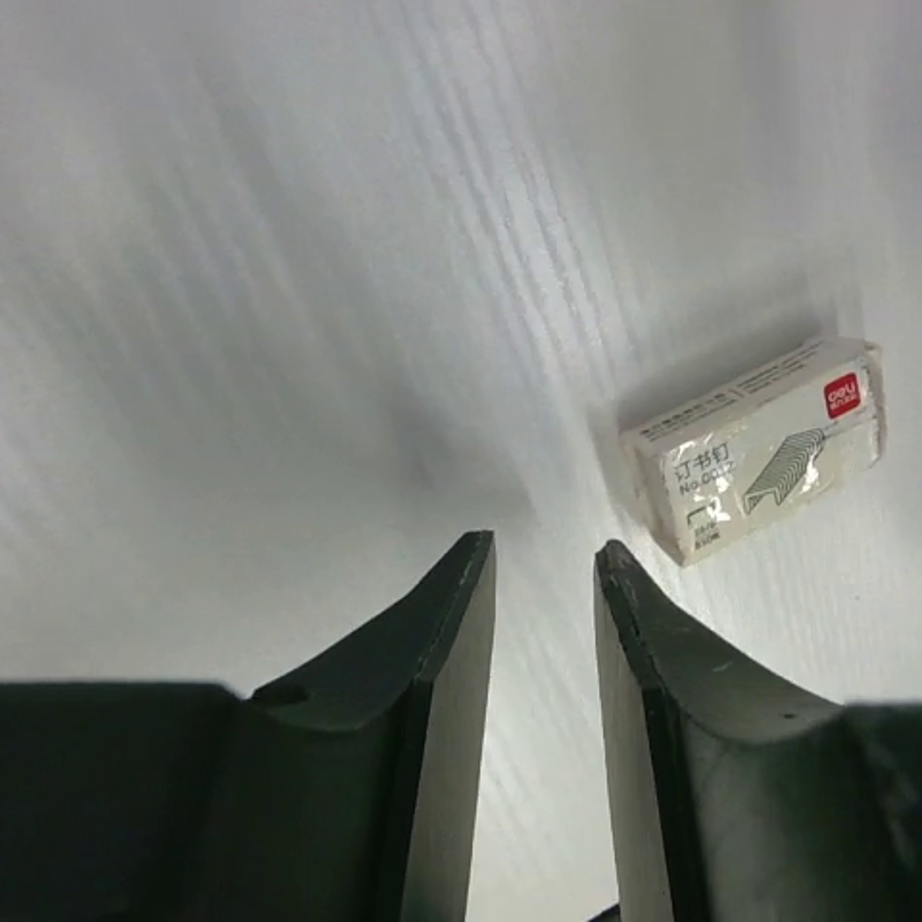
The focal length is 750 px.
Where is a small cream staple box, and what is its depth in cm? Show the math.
Position in the image: (728, 461)
Edges: (642, 505), (880, 388)
Apparent size = sqrt((880 - 642)^2 + (505 - 388)^2) = 265 px
Real size ≈ 5.9 cm
Depth = focal length * real size / apparent size = 750 * 5.9 / 265 = 16.7 cm
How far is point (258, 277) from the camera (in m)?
0.126
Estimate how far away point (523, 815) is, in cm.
20.6
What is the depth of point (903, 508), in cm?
21.0
